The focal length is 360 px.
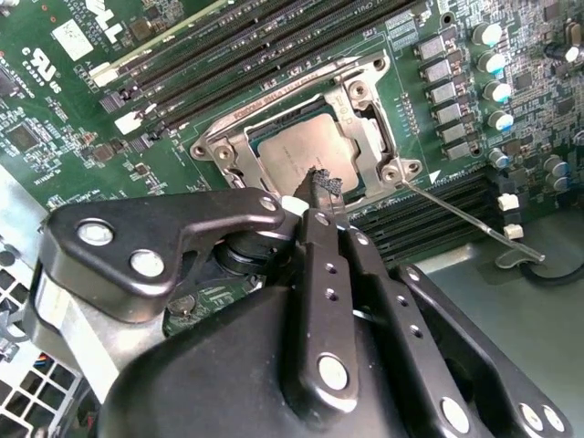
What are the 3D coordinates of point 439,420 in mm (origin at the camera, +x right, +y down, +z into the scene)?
(26, 35, 62)

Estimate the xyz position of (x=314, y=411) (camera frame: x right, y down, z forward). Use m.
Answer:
(0.004, 0.032, 0.059)

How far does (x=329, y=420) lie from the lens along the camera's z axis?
0.195 feet

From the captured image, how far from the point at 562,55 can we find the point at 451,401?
15.6cm

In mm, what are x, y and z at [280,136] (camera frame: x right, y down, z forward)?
(-5, -38, 168)

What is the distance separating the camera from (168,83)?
159 mm

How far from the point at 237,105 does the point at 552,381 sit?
7.09 inches

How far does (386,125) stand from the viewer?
16.6cm

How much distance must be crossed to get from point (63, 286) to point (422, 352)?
74 mm

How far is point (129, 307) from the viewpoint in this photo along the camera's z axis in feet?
0.218

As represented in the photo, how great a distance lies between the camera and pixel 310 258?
0.305 feet

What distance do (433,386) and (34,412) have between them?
24.5cm

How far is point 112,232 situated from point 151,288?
16mm

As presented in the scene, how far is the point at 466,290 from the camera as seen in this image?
7.80 inches

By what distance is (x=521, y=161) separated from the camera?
18.7cm

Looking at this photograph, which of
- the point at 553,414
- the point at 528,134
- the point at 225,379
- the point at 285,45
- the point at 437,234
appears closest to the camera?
the point at 225,379

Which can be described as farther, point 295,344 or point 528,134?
point 528,134

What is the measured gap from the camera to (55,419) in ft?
0.727

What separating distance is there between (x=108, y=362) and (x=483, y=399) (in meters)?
0.085

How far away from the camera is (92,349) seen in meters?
0.065

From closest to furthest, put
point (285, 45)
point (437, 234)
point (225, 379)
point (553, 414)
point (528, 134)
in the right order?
1. point (225, 379)
2. point (553, 414)
3. point (285, 45)
4. point (528, 134)
5. point (437, 234)

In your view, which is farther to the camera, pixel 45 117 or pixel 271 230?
pixel 45 117

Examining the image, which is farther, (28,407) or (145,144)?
(28,407)
